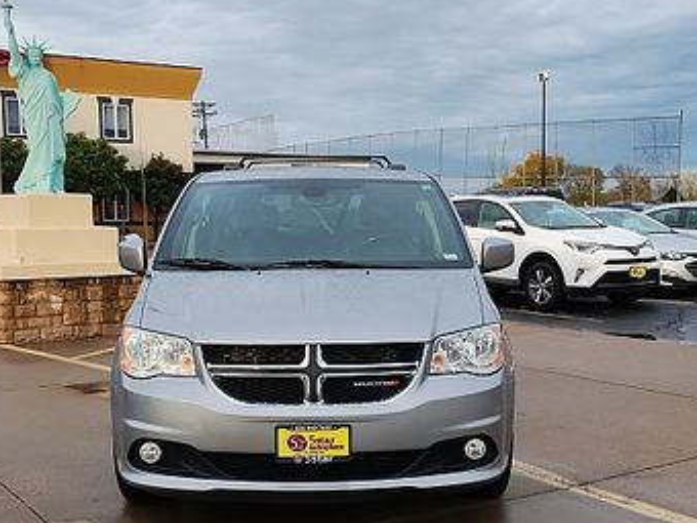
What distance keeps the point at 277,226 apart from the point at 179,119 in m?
38.2

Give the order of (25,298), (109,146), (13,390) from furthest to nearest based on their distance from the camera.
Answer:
(109,146) > (25,298) > (13,390)

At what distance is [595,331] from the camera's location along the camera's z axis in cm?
1216

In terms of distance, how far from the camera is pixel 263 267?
202 inches

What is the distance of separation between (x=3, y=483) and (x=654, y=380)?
5.49 metres

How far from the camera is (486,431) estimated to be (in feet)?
14.0

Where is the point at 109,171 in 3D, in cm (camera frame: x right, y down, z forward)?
(-912, -342, 3840)

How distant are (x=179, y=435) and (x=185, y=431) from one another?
0.13ft

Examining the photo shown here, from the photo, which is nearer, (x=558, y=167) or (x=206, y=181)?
(x=206, y=181)

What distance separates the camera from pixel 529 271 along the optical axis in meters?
14.8

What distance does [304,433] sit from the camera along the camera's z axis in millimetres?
4008

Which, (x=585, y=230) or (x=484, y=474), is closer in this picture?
(x=484, y=474)

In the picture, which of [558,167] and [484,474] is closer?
[484,474]

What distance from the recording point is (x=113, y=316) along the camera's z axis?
11.8 m

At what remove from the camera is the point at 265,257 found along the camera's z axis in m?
5.29

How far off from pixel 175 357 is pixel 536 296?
36.1ft

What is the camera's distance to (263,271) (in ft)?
16.5

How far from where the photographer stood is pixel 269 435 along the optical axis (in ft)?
13.1

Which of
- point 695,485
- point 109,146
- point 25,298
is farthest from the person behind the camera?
point 109,146

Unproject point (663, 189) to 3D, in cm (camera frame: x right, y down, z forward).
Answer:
(1554, -351, 4971)

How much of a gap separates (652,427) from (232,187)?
3274 mm

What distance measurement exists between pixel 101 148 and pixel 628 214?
82.6 feet

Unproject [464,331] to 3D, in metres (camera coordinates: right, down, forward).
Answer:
(0.51, 0.31, 4.40)
